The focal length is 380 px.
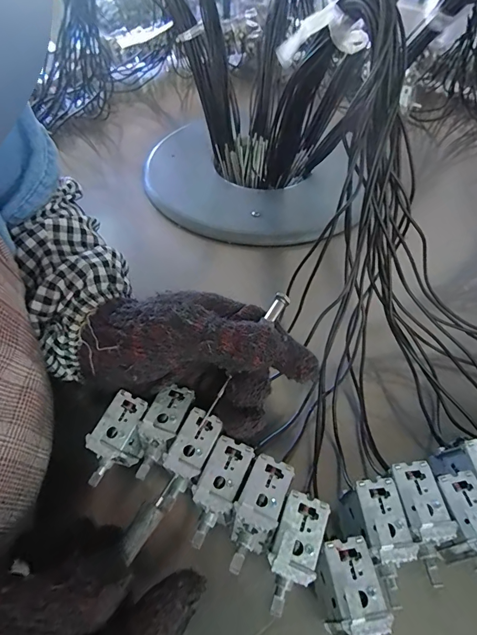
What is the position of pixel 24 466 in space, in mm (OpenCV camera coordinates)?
(-119, 83, 214)

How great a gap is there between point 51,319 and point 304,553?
0.690 ft

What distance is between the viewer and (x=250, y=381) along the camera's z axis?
0.715ft

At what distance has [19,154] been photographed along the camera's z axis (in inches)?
10.93

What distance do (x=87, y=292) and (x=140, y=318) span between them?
0.057 metres

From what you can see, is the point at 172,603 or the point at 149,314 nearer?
the point at 172,603

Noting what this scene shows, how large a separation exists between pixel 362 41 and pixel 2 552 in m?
0.388

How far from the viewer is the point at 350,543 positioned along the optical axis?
192mm

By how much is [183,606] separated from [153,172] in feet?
1.519

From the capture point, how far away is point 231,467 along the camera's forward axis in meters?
0.214

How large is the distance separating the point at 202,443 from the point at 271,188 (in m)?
0.339

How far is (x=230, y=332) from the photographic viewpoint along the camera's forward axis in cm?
21.9

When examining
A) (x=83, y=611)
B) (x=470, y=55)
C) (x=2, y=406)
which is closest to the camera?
(x=83, y=611)

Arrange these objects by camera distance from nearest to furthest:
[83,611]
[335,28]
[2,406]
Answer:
1. [83,611]
2. [2,406]
3. [335,28]

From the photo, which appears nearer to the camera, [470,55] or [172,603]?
[172,603]

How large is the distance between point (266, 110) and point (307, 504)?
0.503 metres

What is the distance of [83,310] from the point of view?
254mm

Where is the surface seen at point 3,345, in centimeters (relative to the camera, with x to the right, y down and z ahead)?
(-12.8, 1.5, 21.0)

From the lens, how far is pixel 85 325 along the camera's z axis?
0.793 ft

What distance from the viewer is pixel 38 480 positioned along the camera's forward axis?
225mm

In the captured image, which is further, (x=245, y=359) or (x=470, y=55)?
(x=470, y=55)

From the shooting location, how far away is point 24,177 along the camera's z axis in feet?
0.909

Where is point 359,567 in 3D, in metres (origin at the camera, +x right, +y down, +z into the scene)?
(0.058, 0.121, 0.186)
